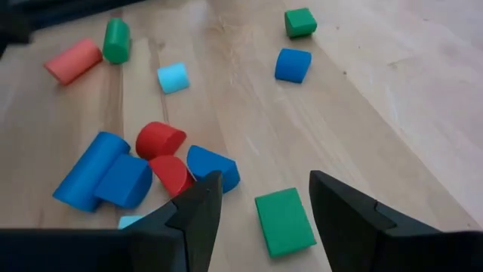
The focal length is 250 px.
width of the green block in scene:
2.9cm
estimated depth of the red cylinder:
29.8cm
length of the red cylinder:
6.2cm
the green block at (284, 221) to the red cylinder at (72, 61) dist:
31.2cm
